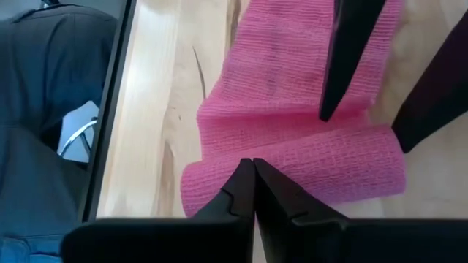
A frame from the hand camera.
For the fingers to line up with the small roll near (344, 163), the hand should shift 37 millimeters right.
